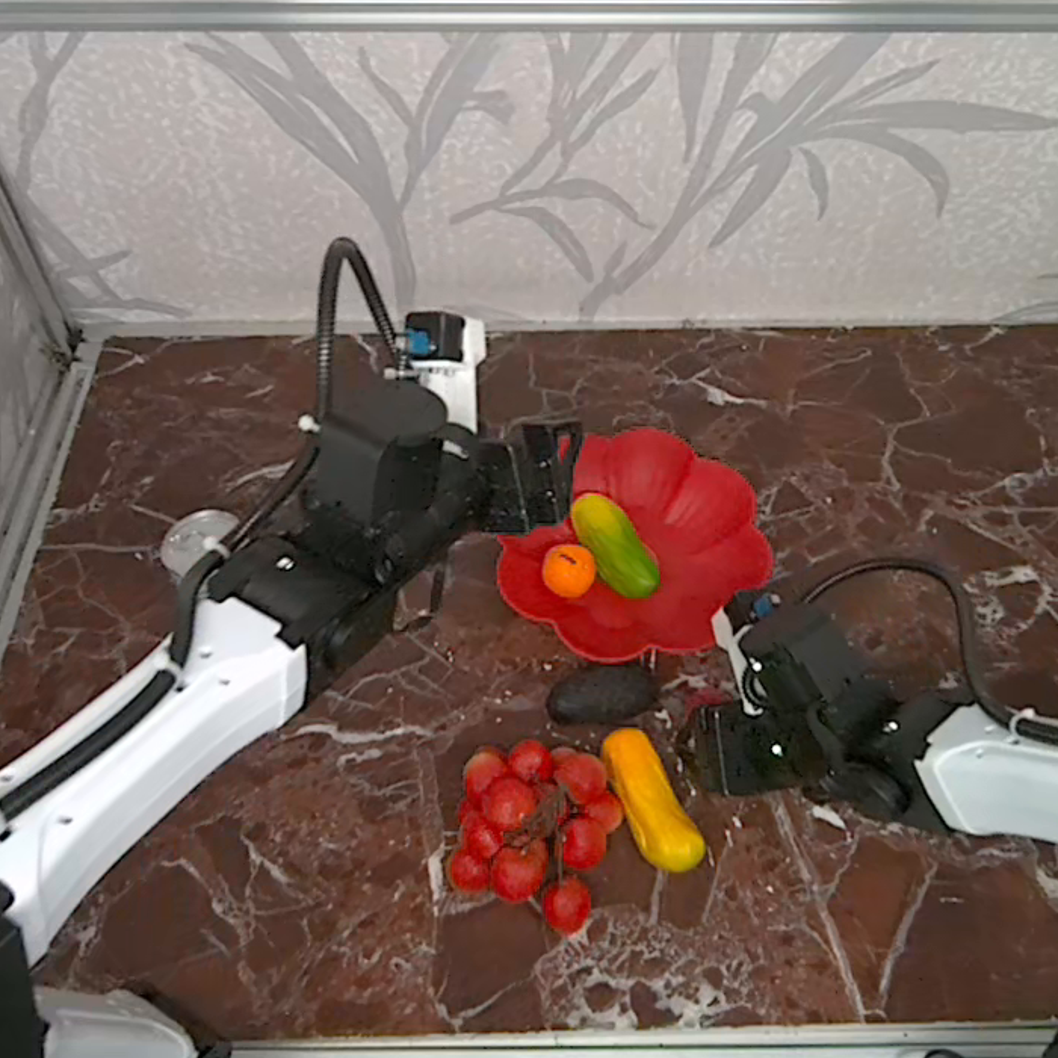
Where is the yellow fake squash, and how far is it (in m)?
(670, 835), 0.845 m
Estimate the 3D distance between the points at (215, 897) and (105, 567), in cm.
34.3
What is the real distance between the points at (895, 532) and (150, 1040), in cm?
75.8
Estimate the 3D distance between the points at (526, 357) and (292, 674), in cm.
70.5
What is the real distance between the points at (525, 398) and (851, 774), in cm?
59.9
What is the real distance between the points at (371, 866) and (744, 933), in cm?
29.1
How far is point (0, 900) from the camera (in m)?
0.420
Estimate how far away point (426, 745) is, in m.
0.933
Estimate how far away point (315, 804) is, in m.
0.901
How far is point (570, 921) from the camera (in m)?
0.820
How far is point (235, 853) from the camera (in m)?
0.874
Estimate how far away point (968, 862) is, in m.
0.876
